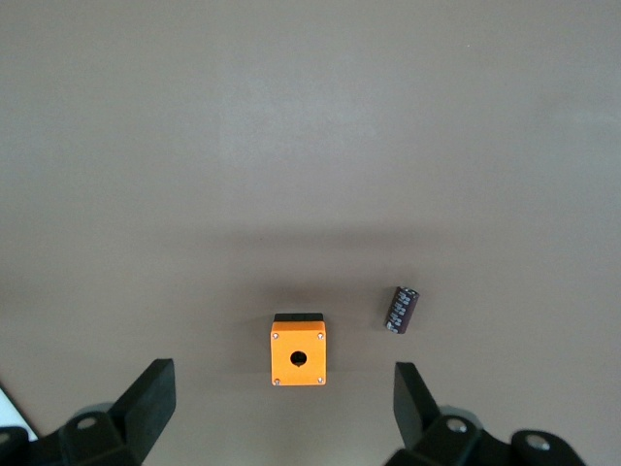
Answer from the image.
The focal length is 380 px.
How far into the scene is the small dark ribbed block at (403,309), counting from the camera?
A: 5 cm B: 12 cm C: 52 cm D: 25 cm

C

What's the distance from my viewpoint to the point at (307,279)?
A: 54 cm B: 93 cm C: 163 cm D: 31 cm

A

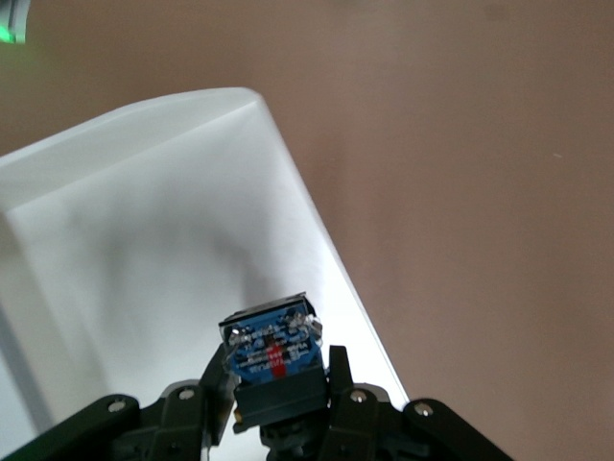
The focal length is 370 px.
How far into the scene is the white tray floor at (164,239), counting from the camera?
A: 5 cm B: 15 cm C: 26 cm D: 9 cm

C

What's the distance from my viewpoint to the point at (524,71)?
A: 50 cm B: 110 cm

A

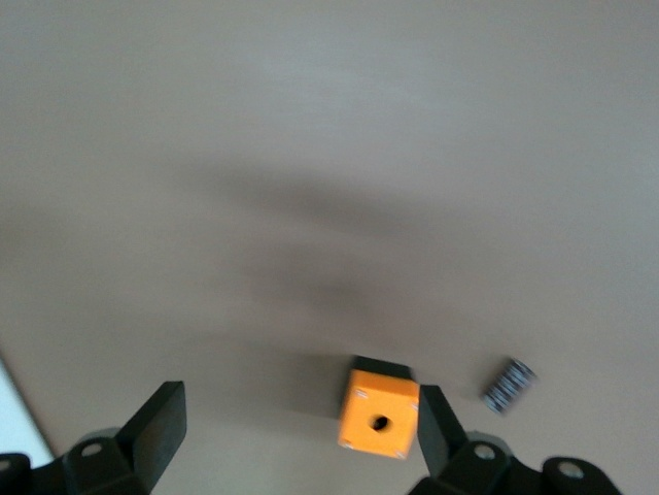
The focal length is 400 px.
How far into the scene is the small ribbed block at (509,386), counting from the camera?
A: 105 cm B: 30 cm C: 46 cm D: 69 cm

C

What's the distance from my viewpoint to the point at (519,349)?
A: 94 cm B: 46 cm C: 385 cm D: 190 cm

B

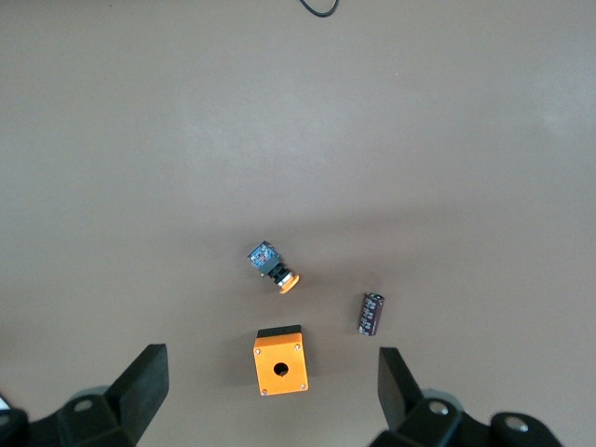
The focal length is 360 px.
How far into the scene is the table at (271,392), counting from the camera?
A: 53 cm B: 33 cm C: 20 cm

A

What's the distance from my viewpoint to the point at (30,220)?
A: 22 cm B: 88 cm C: 55 cm D: 35 cm

C

